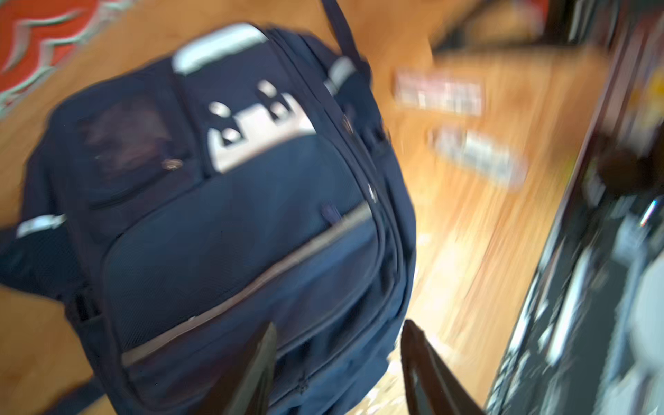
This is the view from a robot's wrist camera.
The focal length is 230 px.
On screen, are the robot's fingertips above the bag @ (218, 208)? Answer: No.
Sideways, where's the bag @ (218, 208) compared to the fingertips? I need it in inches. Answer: Close to 4.3 in left.
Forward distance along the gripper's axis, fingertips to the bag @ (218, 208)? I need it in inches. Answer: Close to 5.2 in.
